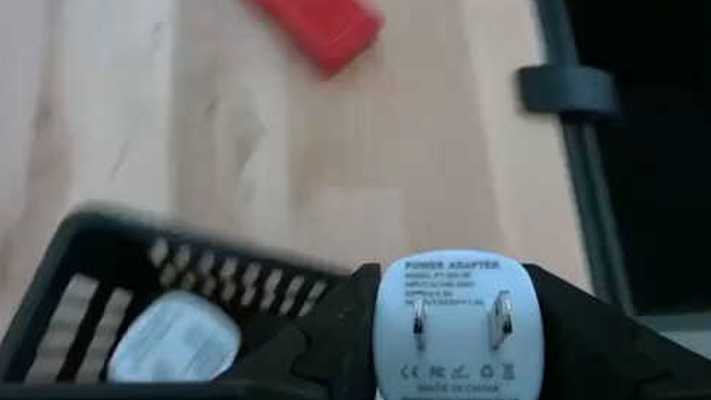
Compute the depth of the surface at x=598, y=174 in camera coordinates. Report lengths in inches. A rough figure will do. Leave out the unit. 10
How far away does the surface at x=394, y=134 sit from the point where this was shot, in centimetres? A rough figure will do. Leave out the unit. 22
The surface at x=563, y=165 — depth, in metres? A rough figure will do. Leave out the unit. 0.24
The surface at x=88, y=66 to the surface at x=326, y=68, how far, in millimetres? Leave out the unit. 96
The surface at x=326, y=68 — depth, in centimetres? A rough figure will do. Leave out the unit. 22
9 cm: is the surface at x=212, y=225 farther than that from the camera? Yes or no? Yes
